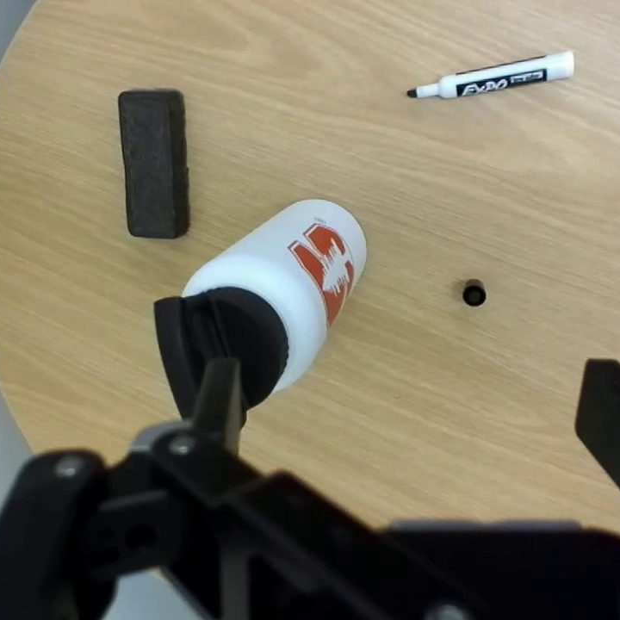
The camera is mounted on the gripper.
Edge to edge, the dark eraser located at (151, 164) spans 5.5 cm.
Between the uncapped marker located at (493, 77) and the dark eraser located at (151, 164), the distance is 28.4 cm.
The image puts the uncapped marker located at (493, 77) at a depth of 46.3 cm.
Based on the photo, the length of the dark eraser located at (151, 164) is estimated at 12.6 cm.
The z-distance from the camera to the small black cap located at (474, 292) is 51.5 cm.
